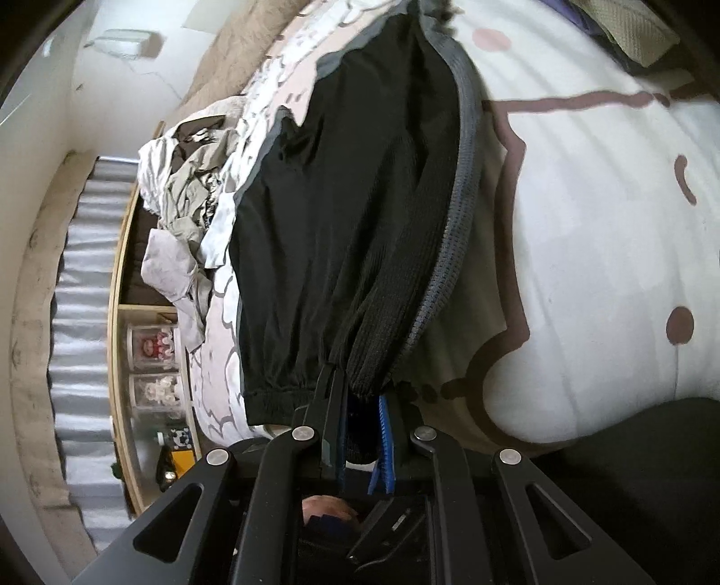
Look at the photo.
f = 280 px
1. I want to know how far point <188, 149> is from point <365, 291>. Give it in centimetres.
I'd say 81.2 centimetres.
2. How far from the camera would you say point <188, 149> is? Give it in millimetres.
607 millimetres.
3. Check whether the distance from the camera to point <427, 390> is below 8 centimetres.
no
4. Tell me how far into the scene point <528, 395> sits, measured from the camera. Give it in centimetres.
Looks like 11.9 centimetres.
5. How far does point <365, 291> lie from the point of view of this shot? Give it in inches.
About 7.6 inches from the camera.
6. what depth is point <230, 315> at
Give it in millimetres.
Roughly 477 millimetres from the viewpoint.
